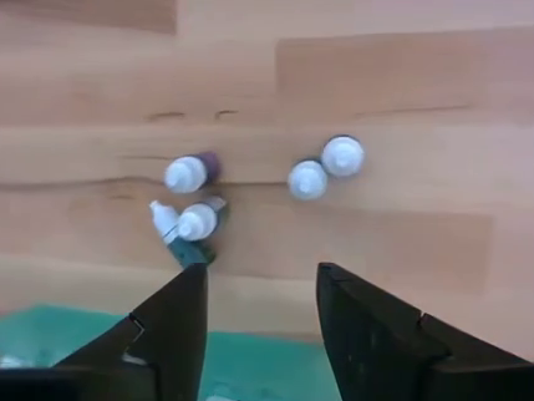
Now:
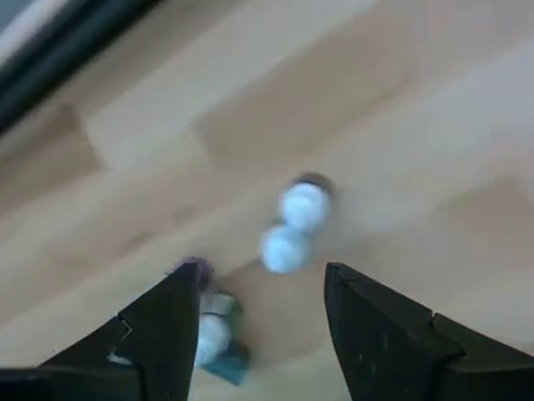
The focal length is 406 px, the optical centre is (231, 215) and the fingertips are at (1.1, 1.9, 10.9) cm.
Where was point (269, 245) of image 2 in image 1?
[303, 171]
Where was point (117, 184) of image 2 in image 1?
[179, 56]
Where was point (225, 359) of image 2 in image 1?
[191, 248]
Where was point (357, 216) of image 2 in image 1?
[366, 187]
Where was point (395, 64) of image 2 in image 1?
[465, 88]
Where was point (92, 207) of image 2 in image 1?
[143, 63]
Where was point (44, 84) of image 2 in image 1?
out of view
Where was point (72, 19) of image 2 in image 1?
out of view
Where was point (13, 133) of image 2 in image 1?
out of view
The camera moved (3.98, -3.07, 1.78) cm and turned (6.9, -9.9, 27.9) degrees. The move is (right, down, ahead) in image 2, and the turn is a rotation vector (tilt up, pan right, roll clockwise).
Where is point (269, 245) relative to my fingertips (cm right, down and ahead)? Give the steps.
Same point in image 1: (303, 171)
Lens distortion: small
Corrected for the turn = (303, 171) rotated by (-6.9, 9.9, -27.9) degrees = (356, 171)
Disparity in x = 356 - 269 = 87 px
Pixels from centre = 356 - 231 = 125 px
Depth = (focal length × move right - pixels from centre × move ahead) / disparity = (406 × 3.98 - 125 × 1.78) / 87 = (1615.88 - 222.5) / 87 = 1393.38 / 87 = 16.0 cm
Right of the camera = (x - centre x) × depth / focal length = (269 - 231) × 16.0 / 406 = 1.5 cm
Down from the camera = (y - centre y) × depth / focal length = (245 - 215) × 16.0 / 406 = 1.2 cm
From the fingertips = (right, down, depth) - fingertips = (1.5, 1.2, 16.0) - (1.1, 1.9, 10.9) = (0.4, -0.7, 5.1) cm
Between the fingers? no
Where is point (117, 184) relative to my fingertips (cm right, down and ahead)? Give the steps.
Same point in image 1: (179, 56)
Lens distortion: small
Corrected for the turn = (179, 56) rotated by (-6.9, 9.9, -27.9) degrees = (194, 135)
Disparity in x = 194 - 117 = 77 px
Pixels from centre = 194 - 231 = -37 px
Depth = (focal length × move right - pixels from centre × move ahead) / disparity = (406 × 3.98 - (-37) × 1.78) / 77 = (1615.88 - (-65.86)) / 77 = 1681.74 / 77 = 21.8 cm
Right of the camera = (x - centre x) × depth / focal length = (117 - 231) × 21.8 / 406 = -6.1 cm
Down from the camera = (y - centre y) × depth / focal length = (184 - 215) × 21.8 / 406 = -1.7 cm
From the fingertips = (right, down, depth) - fingertips = (-6.1, -1.7, 21.8) - (1.1, 1.9, 10.9) = (-7.2, -3.6, 10.9) cm
Between the fingers? no
